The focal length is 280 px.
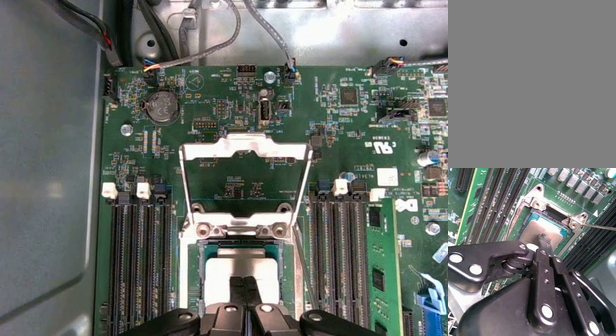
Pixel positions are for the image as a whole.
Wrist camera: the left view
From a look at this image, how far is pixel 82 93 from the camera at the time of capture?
163mm

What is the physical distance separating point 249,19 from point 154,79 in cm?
8.6

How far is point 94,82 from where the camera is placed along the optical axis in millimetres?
176

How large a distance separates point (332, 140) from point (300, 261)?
80 mm

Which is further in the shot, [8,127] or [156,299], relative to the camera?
[156,299]

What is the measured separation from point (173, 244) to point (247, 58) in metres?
0.139

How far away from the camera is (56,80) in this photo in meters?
0.138

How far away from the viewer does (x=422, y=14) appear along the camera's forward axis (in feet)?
0.666

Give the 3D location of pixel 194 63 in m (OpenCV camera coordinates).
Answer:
(-0.022, -0.078, 0.201)

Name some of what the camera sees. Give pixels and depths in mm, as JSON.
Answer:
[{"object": "cpu cover", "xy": [245, 146], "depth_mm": 126}, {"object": "thin metal locking lever", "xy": [300, 256], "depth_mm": 158}]

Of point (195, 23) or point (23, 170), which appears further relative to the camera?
point (195, 23)

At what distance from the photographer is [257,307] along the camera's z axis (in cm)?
11.2

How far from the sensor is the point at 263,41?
7.99 inches

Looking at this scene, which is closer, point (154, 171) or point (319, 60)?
point (154, 171)

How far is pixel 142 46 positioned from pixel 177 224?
133 mm

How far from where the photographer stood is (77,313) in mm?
156

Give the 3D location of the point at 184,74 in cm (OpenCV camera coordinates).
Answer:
(-2.7, -6.5, 18.6)

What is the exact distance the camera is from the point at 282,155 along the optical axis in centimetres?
12.9
